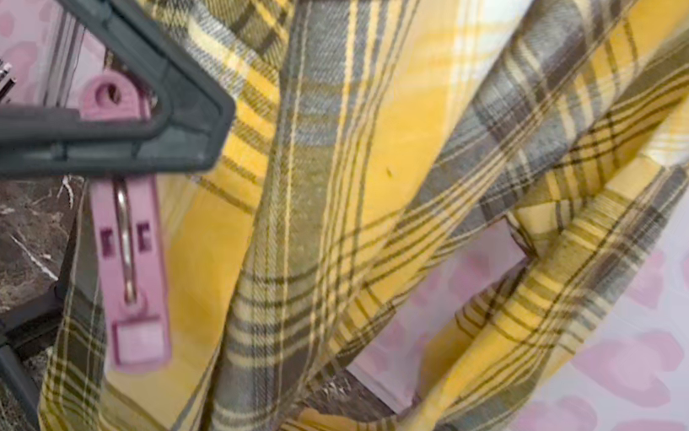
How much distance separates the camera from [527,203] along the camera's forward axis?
0.427 meters

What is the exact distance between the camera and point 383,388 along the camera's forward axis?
0.700 meters

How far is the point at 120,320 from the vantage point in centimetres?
10.9

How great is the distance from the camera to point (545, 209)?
422 mm

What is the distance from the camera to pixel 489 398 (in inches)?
17.55

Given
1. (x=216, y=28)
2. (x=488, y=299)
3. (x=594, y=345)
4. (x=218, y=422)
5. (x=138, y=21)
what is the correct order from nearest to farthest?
(x=138, y=21) → (x=216, y=28) → (x=218, y=422) → (x=488, y=299) → (x=594, y=345)

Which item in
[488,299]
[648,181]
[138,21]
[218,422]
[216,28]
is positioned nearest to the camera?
[138,21]

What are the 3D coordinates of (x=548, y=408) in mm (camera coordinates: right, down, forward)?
(181, 167, 661)

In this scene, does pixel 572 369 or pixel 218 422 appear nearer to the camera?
pixel 218 422

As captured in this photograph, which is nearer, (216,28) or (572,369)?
(216,28)

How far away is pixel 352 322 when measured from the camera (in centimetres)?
37.0

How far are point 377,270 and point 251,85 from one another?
188mm

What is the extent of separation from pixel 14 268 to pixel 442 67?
0.491 meters

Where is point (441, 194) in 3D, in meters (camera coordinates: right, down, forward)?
(0.046, -0.012, 0.324)

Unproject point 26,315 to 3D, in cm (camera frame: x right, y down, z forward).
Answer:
(-27.9, 8.6, 46.5)

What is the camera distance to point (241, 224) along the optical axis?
0.662 feet

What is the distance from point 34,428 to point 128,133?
1.370 ft

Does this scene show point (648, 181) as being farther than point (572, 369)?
No

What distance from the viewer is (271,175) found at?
0.678 ft

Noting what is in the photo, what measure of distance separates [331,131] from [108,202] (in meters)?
0.105

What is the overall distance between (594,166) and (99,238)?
1.175 feet

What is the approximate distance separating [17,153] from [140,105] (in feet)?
0.082

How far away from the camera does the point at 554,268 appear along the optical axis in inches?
15.58
